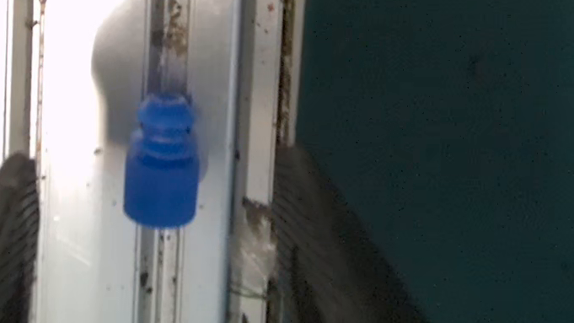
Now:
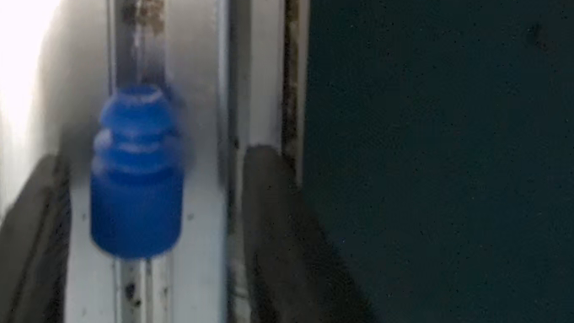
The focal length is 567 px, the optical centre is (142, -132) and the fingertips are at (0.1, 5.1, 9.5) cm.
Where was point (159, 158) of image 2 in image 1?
[183, 149]
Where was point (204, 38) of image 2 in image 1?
[219, 57]
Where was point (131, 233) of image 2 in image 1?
[157, 206]
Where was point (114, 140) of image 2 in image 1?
[146, 133]
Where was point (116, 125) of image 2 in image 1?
[149, 120]
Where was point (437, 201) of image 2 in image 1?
[396, 205]
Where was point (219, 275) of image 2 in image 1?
[220, 261]
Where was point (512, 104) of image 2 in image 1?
[456, 125]
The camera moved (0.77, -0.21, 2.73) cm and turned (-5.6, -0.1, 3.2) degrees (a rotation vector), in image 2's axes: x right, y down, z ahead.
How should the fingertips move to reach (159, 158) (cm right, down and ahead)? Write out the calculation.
Same point in image 1: (183, 149)
Lens distortion: small
Without the rotation = (183, 149) rotated by (5.6, 0.1, -3.2) degrees = (196, 80)
Shift in y = 80 − 158 = -78 px
Pixels from centre = 80 − (-132) = 212 px
Depth = (focal length × move down − pixels from centre × move ahead) ÷ shift = (567 × (-0.21) − 212 × 2.73) ÷ (-78) = (-119.07 − 578.76) ÷ (-78) = -697.83 ÷ (-78) = 8.9 cm
Right of the camera ≈ 0.3 cm
Down from the camera ≈ 4.3 cm
Offset = (right, down, depth) − fingertips = (0.3, 4.3, 8.9) − (0.1, 5.1, 9.5) = (0.2, -0.8, -0.6) cm
Between the fingers? yes
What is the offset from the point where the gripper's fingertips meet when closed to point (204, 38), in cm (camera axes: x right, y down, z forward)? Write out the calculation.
Same point in image 1: (219, 57)
Lens distortion: small, but non-square pixels can throw off triangulation
Estimated depth ≈ 9.1 cm
Right of the camera = (x − centre x) × depth ÷ focal length = (204 − 142) × 9.1 ÷ 567 = 1.0 cm
Down from the camera = (y − centre y) × depth ÷ focal length = (38 − (-132)) × 9.1 ÷ 567 = 2.7 cm
Offset = (right, down, depth) − fingertips = (1.0, 2.7, 9.1) − (0.1, 5.1, 9.5) = (0.9, -2.4, -0.4) cm
Between the fingers? no
